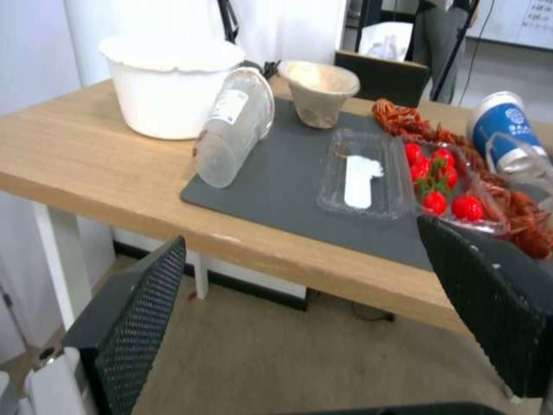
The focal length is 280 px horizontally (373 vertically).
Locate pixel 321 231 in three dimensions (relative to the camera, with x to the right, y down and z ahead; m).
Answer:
(0.051, 0.018, 0.317)

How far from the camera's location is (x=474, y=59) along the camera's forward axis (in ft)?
8.387

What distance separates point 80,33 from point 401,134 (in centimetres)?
109.8

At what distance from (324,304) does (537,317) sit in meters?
1.248

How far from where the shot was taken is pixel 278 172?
0.406 metres

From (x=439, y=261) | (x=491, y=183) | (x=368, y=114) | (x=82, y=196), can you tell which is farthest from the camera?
(x=368, y=114)

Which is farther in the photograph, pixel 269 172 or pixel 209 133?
pixel 269 172

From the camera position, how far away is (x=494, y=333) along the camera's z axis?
8.1cm

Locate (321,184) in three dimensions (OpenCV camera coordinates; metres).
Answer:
(0.059, -0.025, 0.370)

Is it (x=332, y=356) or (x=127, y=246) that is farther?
(x=127, y=246)

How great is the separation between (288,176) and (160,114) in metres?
0.206

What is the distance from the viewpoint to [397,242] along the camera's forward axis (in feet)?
1.030

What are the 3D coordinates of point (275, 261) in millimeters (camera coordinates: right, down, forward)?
(0, 39, 286)

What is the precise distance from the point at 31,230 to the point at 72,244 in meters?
0.723

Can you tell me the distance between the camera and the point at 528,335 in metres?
0.071

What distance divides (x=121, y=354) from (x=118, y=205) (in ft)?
0.911

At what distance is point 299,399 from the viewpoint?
0.976 metres

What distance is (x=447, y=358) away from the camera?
1152mm

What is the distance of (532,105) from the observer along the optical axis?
259.4 cm

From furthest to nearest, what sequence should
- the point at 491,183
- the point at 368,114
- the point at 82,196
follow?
the point at 368,114 → the point at 491,183 → the point at 82,196

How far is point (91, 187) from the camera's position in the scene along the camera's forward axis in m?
0.343

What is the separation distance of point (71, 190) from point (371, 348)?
3.646 ft

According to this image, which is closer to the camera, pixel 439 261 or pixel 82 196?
pixel 439 261
